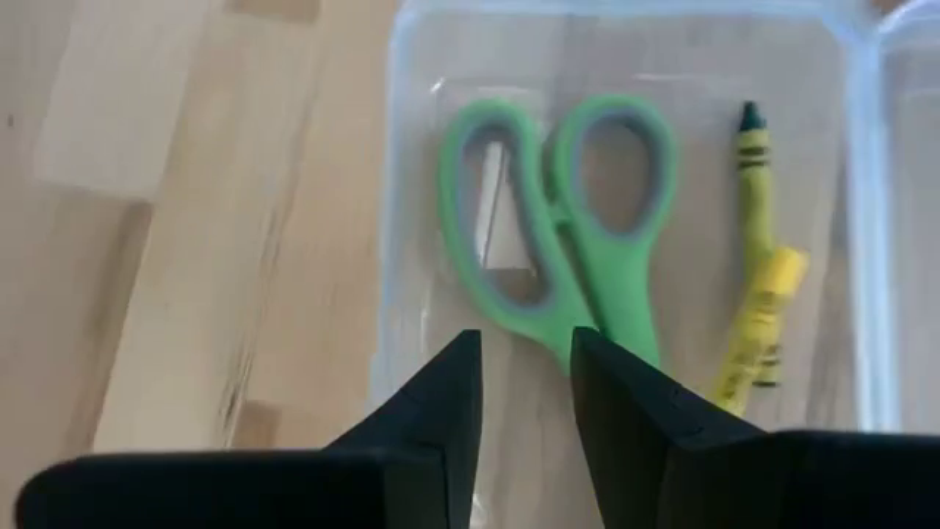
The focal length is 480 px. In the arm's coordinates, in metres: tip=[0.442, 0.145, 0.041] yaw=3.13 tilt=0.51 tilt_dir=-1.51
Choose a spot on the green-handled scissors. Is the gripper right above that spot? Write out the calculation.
Green-handled scissors: at (611, 252)
Spot straight below the gripper: (519, 344)
Offset right in the picture: about 0.028 m
Offset up in the picture: about 0.027 m
Picture right, in the arm's axes = (cos(yaw), sin(yaw)) = (cos(3.13), sin(3.13)) = (-1.000, 0.012)
Picture up, in the arm's axes = (-sin(yaw), cos(yaw)) = (-0.012, -1.000)
Move = offset right * picture right + offset up * picture up = 0.028 * (-1.000, 0.012) + 0.027 * (-0.012, -1.000) = (-0.028, -0.027) m
Target = tip + move = (0.442, 0.145) + (-0.028, -0.027) = (0.414, 0.118) m
Length of the move = sqrt((-0.028)^2 + (-0.027)^2) = 0.039 m
Lined up (within 0.02 m)? 0.039 >= 0.02, so no
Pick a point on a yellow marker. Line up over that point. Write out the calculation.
Yellow marker: at (779, 276)
Spot straight below the gripper: (519, 344)
Offset right in the picture: about 0.078 m
Offset up in the picture: about 0.020 m
Picture right, in the arm's axes = (cos(yaw), sin(yaw)) = (cos(3.13), sin(3.13)) = (-1.000, 0.012)
Picture up, in the arm's axes = (-sin(yaw), cos(yaw)) = (-0.012, -1.000)
Move = offset right * picture right + offset up * picture up = 0.078 * (-1.000, 0.012) + 0.020 * (-0.012, -1.000) = (-0.078, -0.019) m
Target = tip + move = (0.442, 0.145) + (-0.078, -0.019) = (0.364, 0.126) m
Length of the move = sqrt((-0.078)^2 + (-0.019)^2) = 0.080 m
Lined up already (within 0.02 m)? 0.080 >= 0.02, so no
